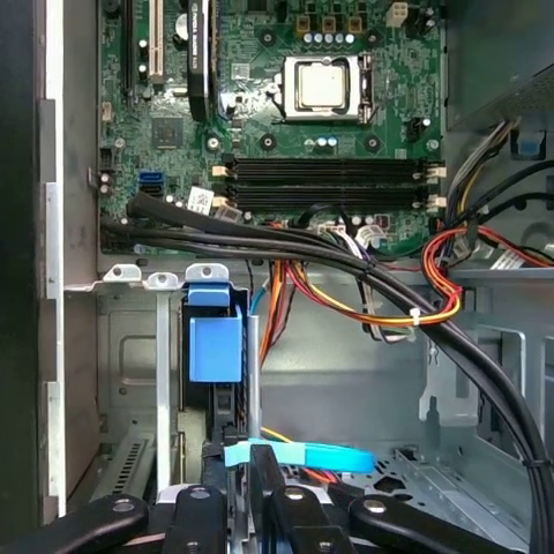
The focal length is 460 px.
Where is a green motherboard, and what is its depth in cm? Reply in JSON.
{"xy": [150, 132], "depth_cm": 32.2}
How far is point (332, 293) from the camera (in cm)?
33.8
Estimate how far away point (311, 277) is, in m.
0.34
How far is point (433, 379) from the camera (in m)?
0.28
